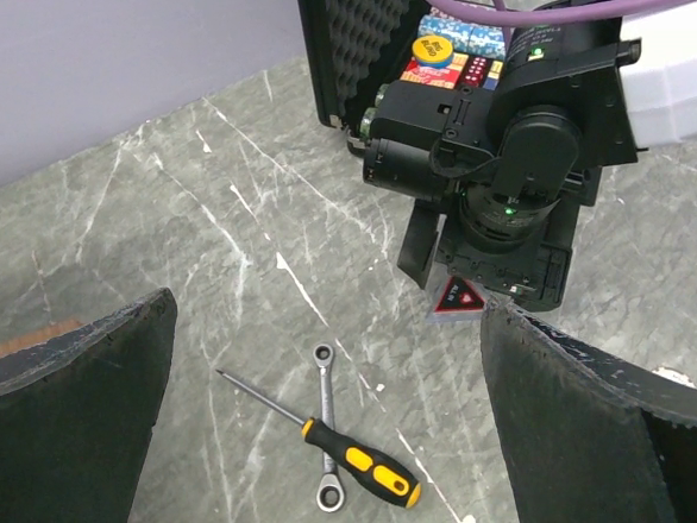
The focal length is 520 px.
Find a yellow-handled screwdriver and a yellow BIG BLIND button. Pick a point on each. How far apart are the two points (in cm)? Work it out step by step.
Yellow-handled screwdriver: pixel (372, 466), depth ≈ 39.0 cm
Yellow BIG BLIND button: pixel (432, 46), depth ≈ 64.8 cm
Difference in the image plane ≈ 42.6 cm
Depth difference = 64.8 - 39.0 = 25.8 cm
Distance = √(difference in the image plane² + depth difference²) = √(42.6² + 25.8²) = 49.8 cm
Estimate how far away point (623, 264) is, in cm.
50.7
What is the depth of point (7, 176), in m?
0.615
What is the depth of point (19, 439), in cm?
7.7
